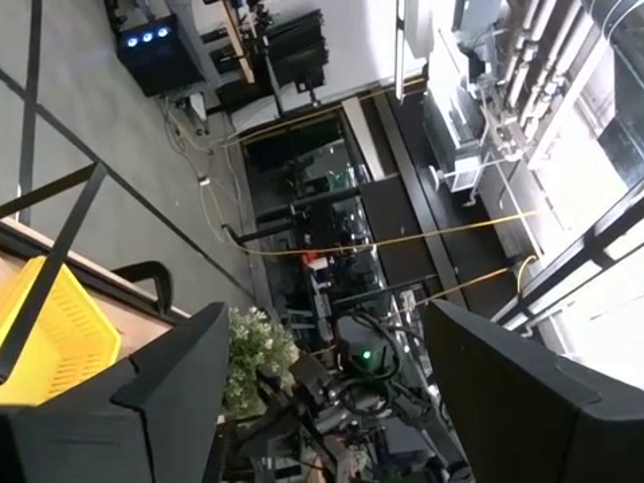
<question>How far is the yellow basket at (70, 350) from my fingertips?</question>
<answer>roughly 36.5 centimeters</answer>
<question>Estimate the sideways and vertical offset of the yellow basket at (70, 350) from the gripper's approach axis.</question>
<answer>21.1 centimeters left and 17.1 centimeters down</answer>
